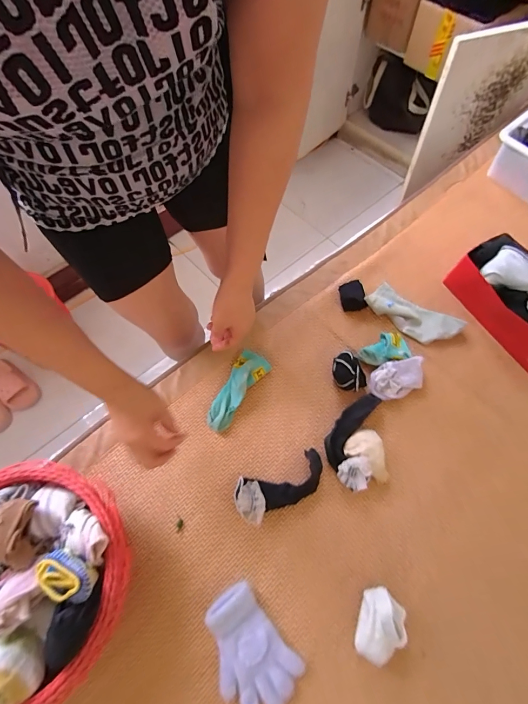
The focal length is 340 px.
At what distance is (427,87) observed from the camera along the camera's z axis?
1.324 meters

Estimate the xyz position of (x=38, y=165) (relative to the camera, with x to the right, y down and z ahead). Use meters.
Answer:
(-0.232, -0.193, 0.349)

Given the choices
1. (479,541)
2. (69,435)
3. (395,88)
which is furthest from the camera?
(395,88)

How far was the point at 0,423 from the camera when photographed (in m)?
1.063

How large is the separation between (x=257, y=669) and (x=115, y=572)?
23.4 cm

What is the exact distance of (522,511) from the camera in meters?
0.566

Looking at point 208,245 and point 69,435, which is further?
point 69,435

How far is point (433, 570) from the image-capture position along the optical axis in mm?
526

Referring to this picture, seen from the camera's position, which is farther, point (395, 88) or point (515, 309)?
point (395, 88)

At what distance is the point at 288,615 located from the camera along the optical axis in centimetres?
50.4

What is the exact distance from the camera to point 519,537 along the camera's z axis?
55.0cm

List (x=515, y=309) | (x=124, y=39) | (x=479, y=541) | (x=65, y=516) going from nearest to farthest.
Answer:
(x=124, y=39)
(x=65, y=516)
(x=479, y=541)
(x=515, y=309)

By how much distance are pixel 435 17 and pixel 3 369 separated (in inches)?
70.65

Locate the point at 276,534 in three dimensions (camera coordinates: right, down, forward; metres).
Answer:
(0.021, 0.293, 0.550)

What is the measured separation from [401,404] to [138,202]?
55.2 centimetres

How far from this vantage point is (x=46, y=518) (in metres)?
0.463

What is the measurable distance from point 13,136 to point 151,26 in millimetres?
127

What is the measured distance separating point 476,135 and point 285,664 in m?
1.459

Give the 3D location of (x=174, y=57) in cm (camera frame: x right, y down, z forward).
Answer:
(-6.1, -20.2, 23.1)

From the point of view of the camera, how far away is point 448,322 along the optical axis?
2.293ft

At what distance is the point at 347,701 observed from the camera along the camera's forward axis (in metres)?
0.464

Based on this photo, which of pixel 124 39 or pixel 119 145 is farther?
pixel 119 145

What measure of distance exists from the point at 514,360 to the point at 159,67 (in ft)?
2.508
